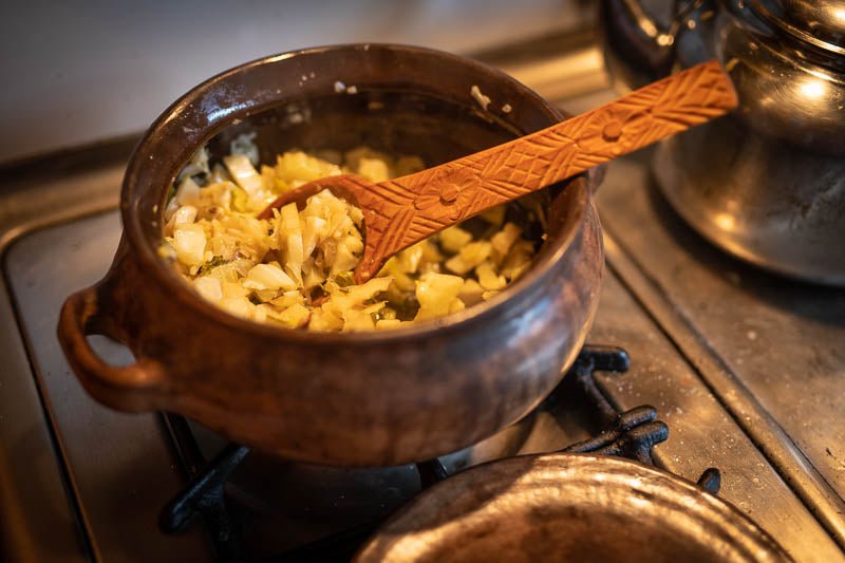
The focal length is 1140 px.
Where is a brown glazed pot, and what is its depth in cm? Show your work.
Position in the image: (341, 370)
Edges: (62, 323), (599, 230)
Size in the image = √((599 − 62)² + (323 − 230)²) = 545 px
Real size ≈ 22.8 cm
Depth = focal length × real size ÷ size in the image = 1140 × 22.8 ÷ 545 = 47.7 cm
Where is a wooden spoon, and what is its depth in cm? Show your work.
Position in the image: (521, 162)
Edges: (259, 217), (732, 86)
Size in the image = √((732 − 259)² + (217 − 86)²) = 491 px
Real size ≈ 23.6 cm
Depth = focal length × real size ÷ size in the image = 1140 × 23.6 ÷ 491 = 54.8 cm
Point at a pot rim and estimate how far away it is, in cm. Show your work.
Position in the image: (336, 339)
Edges: (120, 195), (577, 229)
Size in the image = √((577 − 120)² + (229 − 195)²) = 458 px
Real size ≈ 19.2 cm
Depth = focal length × real size ÷ size in the image = 1140 × 19.2 ÷ 458 = 47.8 cm
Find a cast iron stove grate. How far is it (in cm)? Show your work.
Position in the image: (346, 541)
Edges: (161, 520), (655, 414)
Size in the image = √((655 − 161)² + (520 − 414)²) = 505 px
Real size ≈ 23.6 cm
Depth = focal length × real size ÷ size in the image = 1140 × 23.6 ÷ 505 = 53.3 cm
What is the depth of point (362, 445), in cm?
46.9
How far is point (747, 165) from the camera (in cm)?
62.7
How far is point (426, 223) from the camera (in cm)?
55.1
